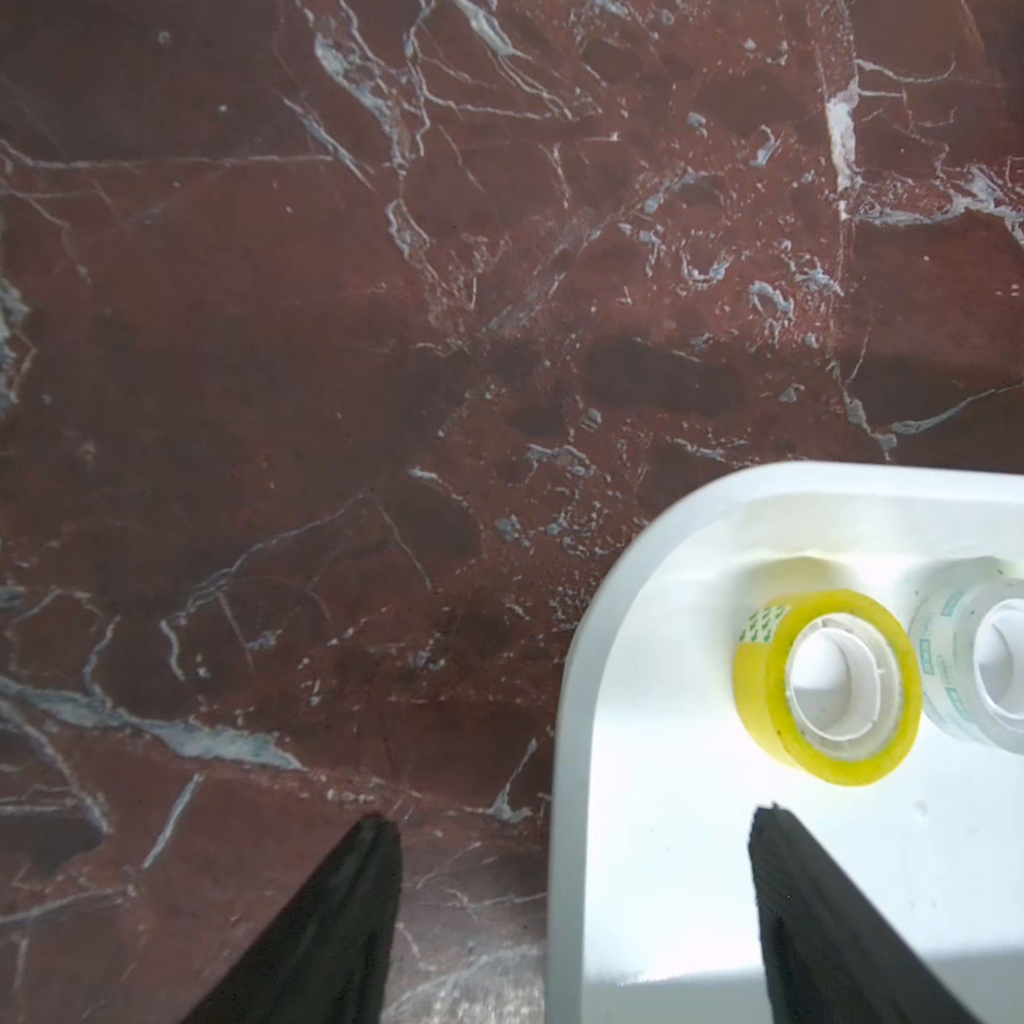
The width across the roll near (828,684) works out to 5.1cm.
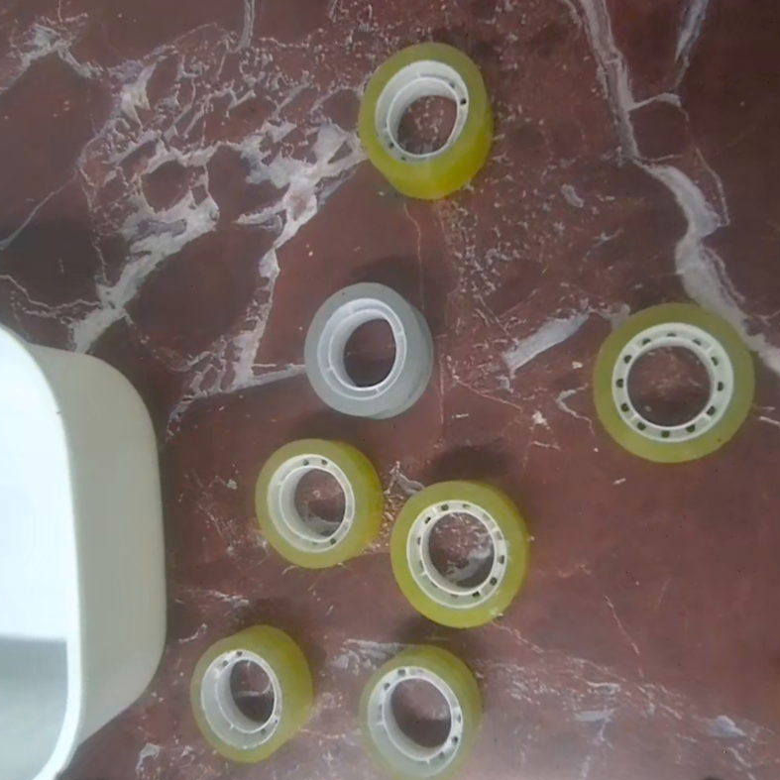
The width across the yellow tape roll near (427,69) works out to 4.7cm.
